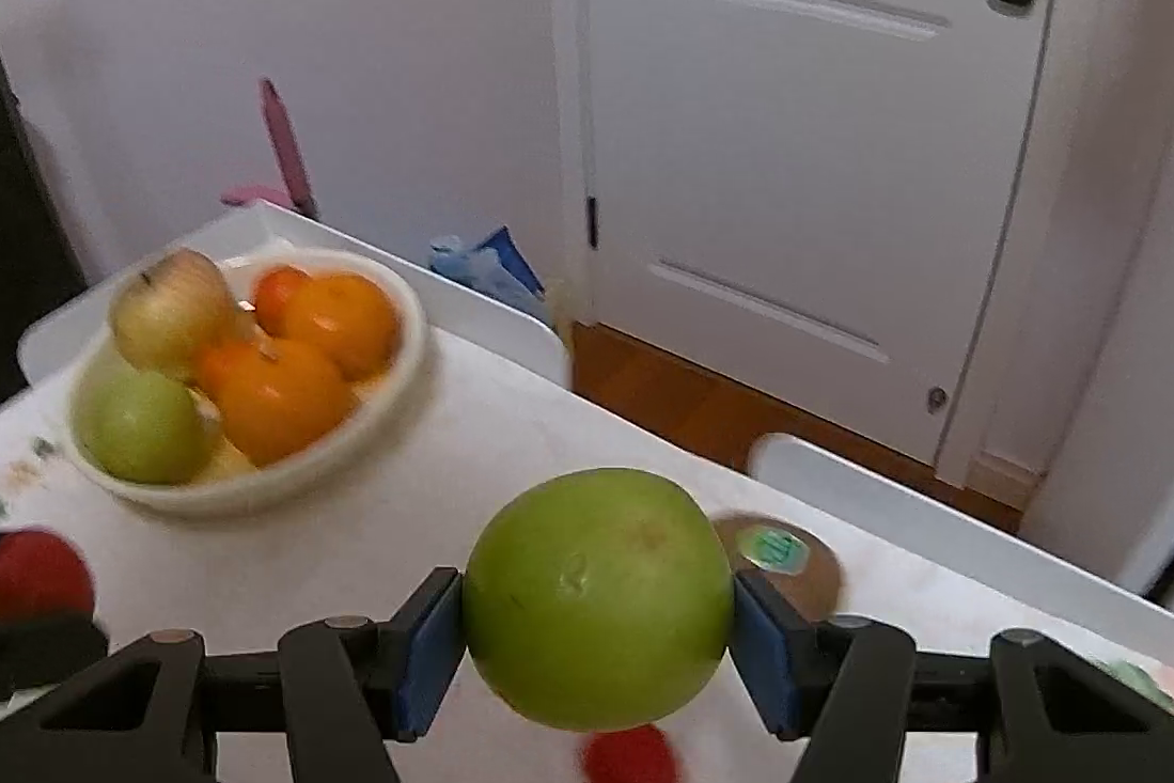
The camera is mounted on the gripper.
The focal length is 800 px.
Width of the green apple seen at x=594, y=590 please. Answer: 43 millimetres
How far away does the white bowl sit from the point where this was shot? Answer: 311 millimetres
In this image, which is closer: the small red tomato seen at x=31, y=576 or the green apple seen at x=594, y=590? Answer: The green apple
So how far is the small red tomato seen at x=31, y=576 from the white bowl seen at x=256, y=488? Answer: 164 millimetres
